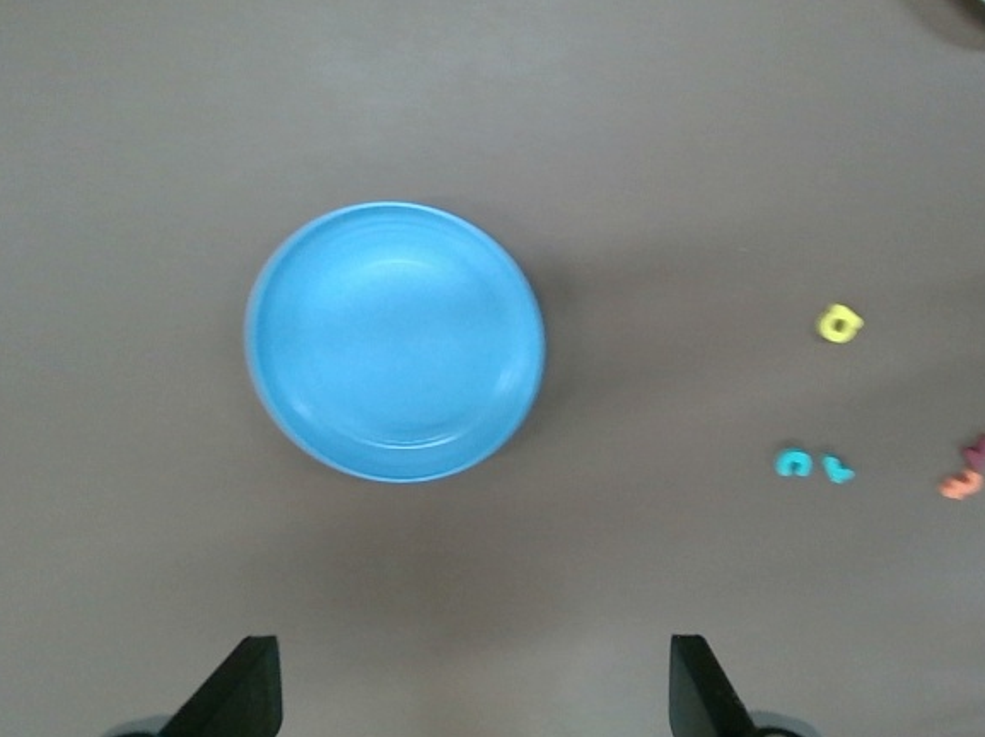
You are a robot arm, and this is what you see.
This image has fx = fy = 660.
Fingertips: closer than 500 mm to the blue plate at x=395, y=331?
A) Yes
B) No
A)
